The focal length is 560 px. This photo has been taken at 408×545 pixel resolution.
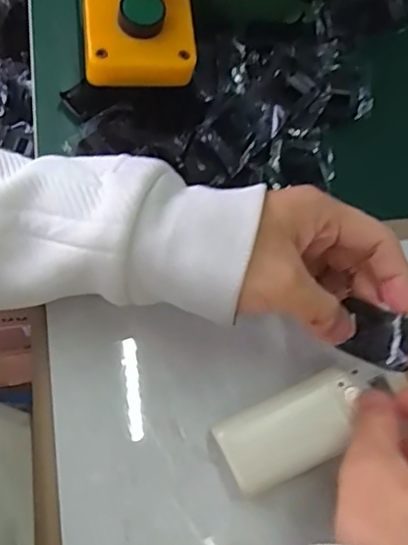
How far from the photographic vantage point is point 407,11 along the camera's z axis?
455 mm

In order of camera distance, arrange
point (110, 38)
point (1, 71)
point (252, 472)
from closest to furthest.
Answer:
point (252, 472)
point (110, 38)
point (1, 71)

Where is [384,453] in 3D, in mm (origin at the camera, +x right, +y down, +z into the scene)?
(78, 80, 260)

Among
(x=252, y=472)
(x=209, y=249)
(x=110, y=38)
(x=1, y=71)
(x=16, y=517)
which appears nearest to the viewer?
(x=209, y=249)

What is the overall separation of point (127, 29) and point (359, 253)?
191 millimetres

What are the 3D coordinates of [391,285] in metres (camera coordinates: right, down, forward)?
(0.092, 0.006, 0.295)

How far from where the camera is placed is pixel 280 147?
0.39m

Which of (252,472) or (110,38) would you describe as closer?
(252,472)

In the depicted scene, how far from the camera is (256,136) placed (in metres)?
0.39

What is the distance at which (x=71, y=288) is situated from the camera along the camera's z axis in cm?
29.3

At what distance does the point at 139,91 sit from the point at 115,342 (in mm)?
166

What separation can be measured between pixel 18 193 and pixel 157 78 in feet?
0.45

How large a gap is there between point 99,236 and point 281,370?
15.5cm

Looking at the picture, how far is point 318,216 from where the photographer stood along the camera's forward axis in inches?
11.09

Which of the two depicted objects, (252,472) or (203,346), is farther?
(203,346)

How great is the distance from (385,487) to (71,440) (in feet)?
0.55

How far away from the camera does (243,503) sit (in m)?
0.32

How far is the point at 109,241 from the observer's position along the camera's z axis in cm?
25.6

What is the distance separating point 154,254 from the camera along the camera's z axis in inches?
10.12

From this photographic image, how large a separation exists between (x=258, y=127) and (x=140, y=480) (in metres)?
0.24

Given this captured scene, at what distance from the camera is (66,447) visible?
314mm

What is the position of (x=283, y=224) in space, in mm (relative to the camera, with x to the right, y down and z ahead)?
(36, -22, 271)

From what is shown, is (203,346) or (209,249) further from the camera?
(203,346)
